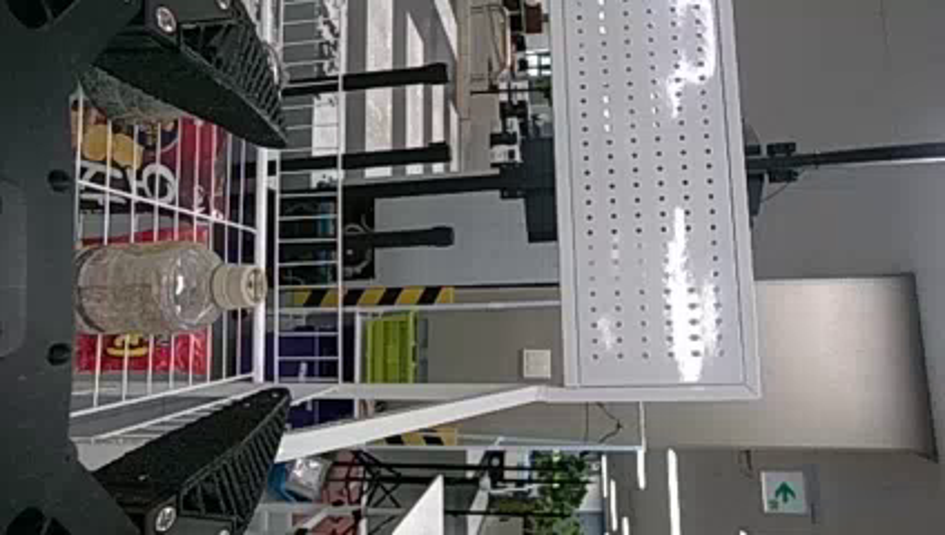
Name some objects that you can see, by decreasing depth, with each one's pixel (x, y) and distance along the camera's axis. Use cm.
- green exit sign: [785, 493], 264.9 cm
- green plastic crate: [391, 339], 189.4 cm
- white perforated metal panel: [658, 277], 49.2 cm
- clear plastic bottle: [157, 286], 30.3 cm

